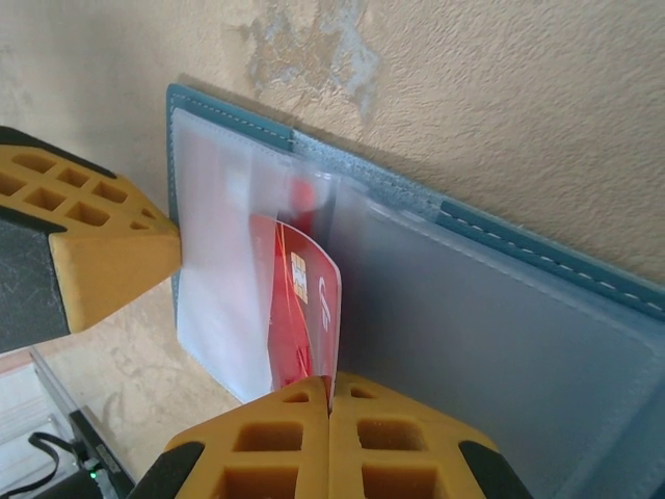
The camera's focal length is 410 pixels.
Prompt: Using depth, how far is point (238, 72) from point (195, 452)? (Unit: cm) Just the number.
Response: 9.4

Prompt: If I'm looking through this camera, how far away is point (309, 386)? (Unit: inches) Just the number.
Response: 3.3

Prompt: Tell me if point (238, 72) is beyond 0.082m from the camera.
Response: yes

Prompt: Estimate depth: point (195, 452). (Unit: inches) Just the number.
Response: 2.4

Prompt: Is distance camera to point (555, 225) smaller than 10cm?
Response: yes

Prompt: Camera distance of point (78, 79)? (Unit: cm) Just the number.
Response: 19.0

